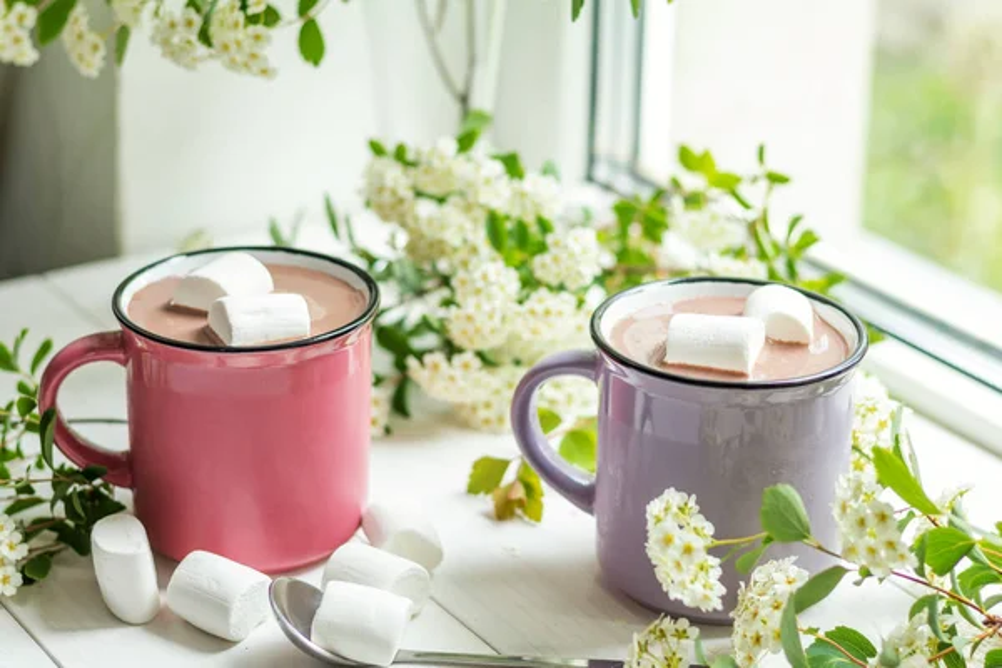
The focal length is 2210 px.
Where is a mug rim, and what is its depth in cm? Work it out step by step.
Position in the image: (730, 383)
Edges: (590, 329), (867, 346)
Size in pixels = √((867 − 590)² + (346 − 329)²) = 278 px
Actual size ≈ 8.5 cm
Depth = focal length × actual size / size in pixels = 2210 × 8.5 / 278 = 67.6 cm
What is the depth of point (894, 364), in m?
0.854
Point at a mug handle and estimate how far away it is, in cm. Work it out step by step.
Position in the image: (535, 435)
Edges: (546, 358), (561, 495)
Size in pixels = √((561 − 546)² + (495 − 358)²) = 138 px
Actual size ≈ 4.5 cm
Depth = focal length × actual size / size in pixels = 2210 × 4.5 / 138 = 72.1 cm
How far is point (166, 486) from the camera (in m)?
0.705
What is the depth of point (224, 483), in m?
0.697
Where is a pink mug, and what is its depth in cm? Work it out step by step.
Position in the image: (237, 428)
Edges: (50, 364), (364, 475)
Size in pixels = √((364 − 50)² + (475 − 364)²) = 333 px
Actual size ≈ 10.5 cm
Depth = focal length × actual size / size in pixels = 2210 × 10.5 / 333 = 69.7 cm
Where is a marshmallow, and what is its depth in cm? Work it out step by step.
Position in the image: (126, 568)
Edges: (111, 515), (141, 623)
Size in pixels = √((141 − 111)² + (623 − 515)²) = 112 px
Actual size ≈ 3.5 cm
Depth = focal length × actual size / size in pixels = 2210 × 3.5 / 112 = 69.1 cm
